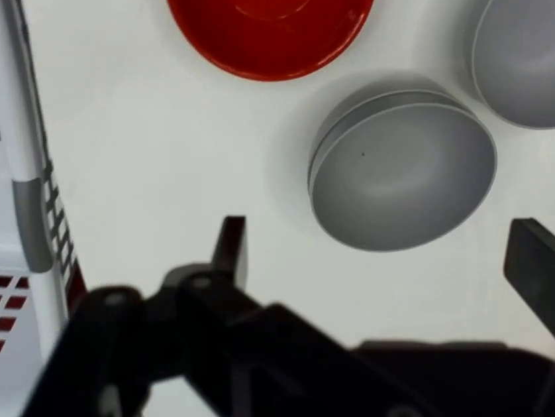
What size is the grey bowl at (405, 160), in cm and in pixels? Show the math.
True size ≈ 16.9 cm
Edges: (314, 213), (484, 127)
Apparent size = √((484 - 314)² + (213 - 127)²) = 191 px
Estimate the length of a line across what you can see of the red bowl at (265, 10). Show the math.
True size ≈ 15.6 cm
Edges: (171, 10), (369, 10)
Apparent size = 369 - 171 = 198 px
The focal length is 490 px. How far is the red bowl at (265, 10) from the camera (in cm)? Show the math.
Distance = focal length × true size / apparent size = 490 × 15.6 / 198 = 38.6 cm
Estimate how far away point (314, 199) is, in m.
0.451
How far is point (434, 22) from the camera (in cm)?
45.0
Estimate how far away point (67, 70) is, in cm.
45.4
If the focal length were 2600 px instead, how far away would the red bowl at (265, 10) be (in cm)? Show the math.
Distance = focal length × true size / apparent size = 2600 × 15.6 / 198 = 204.8 cm
